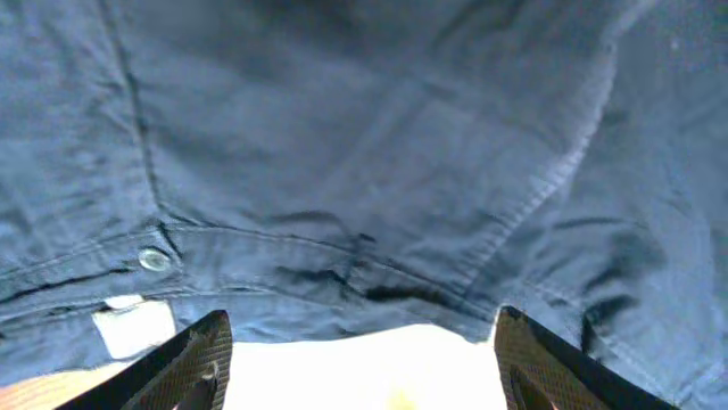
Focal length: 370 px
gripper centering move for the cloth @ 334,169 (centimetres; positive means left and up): [+1.5, +0.2]
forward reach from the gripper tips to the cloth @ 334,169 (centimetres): 12.6
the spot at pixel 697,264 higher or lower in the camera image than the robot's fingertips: higher
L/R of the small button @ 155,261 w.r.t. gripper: left
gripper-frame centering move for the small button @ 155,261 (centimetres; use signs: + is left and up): [+11.8, -4.6]
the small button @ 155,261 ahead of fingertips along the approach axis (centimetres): 10.5
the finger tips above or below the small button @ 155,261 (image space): below
